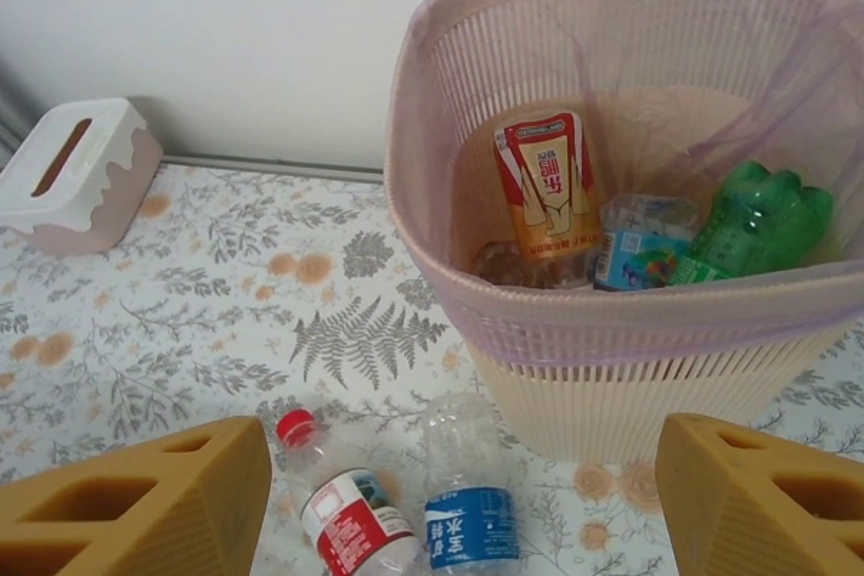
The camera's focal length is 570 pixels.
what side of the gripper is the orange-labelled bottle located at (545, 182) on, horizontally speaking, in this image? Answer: right
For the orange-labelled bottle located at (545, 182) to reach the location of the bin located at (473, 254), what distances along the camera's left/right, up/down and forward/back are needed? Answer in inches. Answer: left: 2 in, down: 2 in, forward: 2 in
